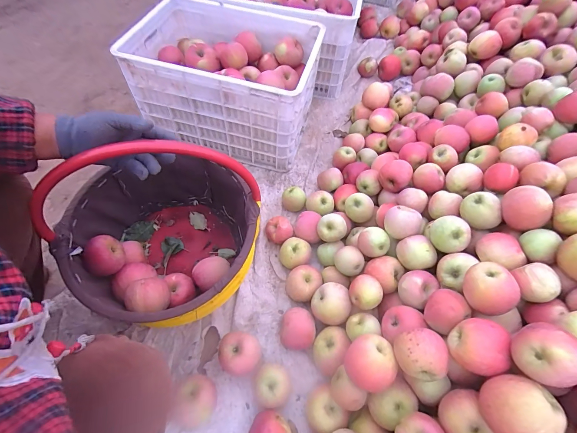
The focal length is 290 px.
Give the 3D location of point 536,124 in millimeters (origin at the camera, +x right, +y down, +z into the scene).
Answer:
(593, -220, 710)

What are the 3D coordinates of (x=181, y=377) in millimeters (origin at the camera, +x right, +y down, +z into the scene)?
(-215, 324, 593)

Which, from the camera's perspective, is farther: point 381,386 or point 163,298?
point 163,298

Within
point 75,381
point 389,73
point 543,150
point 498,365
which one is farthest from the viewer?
point 389,73

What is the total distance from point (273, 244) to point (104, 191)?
0.409 metres

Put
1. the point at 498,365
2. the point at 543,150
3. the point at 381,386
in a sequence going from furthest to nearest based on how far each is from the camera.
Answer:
the point at 543,150 > the point at 381,386 > the point at 498,365

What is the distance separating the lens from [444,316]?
20.11 inches

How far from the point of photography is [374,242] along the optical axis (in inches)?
25.27

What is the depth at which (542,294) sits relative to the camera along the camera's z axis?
1.537ft

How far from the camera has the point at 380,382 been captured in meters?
0.479

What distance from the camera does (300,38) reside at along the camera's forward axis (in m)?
0.896

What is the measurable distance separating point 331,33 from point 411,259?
0.752m

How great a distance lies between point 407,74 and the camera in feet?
4.087

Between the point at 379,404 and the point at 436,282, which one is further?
the point at 436,282

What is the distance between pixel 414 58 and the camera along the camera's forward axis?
47.55 inches

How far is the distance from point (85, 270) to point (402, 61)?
1.367 meters

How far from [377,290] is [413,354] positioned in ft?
0.478

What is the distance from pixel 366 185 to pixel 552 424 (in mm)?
545

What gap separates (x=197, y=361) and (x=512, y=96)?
3.679 feet

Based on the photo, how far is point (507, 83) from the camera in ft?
2.927

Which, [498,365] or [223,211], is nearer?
[498,365]

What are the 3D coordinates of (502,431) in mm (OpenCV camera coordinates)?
(274, 276, 382)

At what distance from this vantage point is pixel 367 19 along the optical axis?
4.805ft
